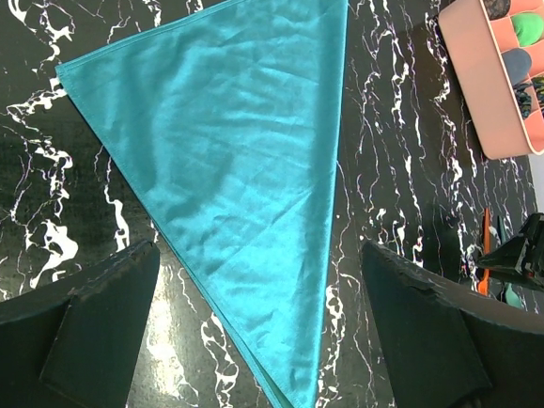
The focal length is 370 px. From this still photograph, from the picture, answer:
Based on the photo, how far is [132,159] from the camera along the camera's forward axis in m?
0.36

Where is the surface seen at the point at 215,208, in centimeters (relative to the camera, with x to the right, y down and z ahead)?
(-6.2, 0.5, 40.0)

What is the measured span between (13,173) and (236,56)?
0.27 metres

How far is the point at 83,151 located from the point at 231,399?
29.2cm

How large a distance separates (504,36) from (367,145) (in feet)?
1.25

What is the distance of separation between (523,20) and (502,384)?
82.6 centimetres

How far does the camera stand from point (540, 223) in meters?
0.55

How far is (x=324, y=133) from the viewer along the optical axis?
48.9cm

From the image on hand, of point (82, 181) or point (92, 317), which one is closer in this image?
point (92, 317)

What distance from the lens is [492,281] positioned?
65.0 centimetres

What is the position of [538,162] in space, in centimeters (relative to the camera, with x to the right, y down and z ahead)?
(56.5, -8.9, 77.4)

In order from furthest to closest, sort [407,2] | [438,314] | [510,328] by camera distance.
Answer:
1. [407,2]
2. [438,314]
3. [510,328]

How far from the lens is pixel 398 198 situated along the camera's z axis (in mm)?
550

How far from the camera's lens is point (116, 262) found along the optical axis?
0.11 metres

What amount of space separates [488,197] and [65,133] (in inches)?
26.83

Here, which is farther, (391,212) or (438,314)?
(391,212)

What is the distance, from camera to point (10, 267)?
30.2 cm

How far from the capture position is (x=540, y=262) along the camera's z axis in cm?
53.2

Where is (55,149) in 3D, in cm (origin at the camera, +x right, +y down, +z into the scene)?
(-19.7, -4.9, 32.9)

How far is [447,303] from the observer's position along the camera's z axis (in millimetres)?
86

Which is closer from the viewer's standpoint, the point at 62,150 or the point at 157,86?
the point at 62,150

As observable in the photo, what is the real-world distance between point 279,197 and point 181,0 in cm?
25.2

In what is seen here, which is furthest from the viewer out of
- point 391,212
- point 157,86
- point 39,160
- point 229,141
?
point 391,212
